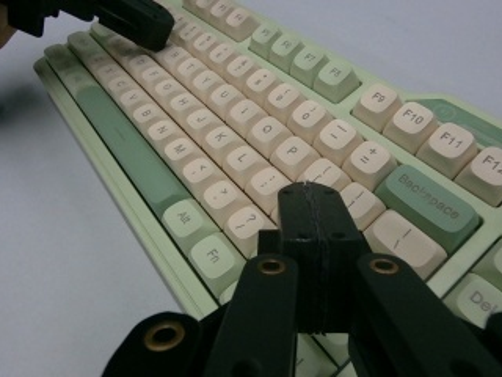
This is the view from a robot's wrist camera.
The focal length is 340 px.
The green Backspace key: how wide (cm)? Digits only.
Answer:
1.7
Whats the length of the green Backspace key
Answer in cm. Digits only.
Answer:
3.6
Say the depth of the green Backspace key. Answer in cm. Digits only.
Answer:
12.6
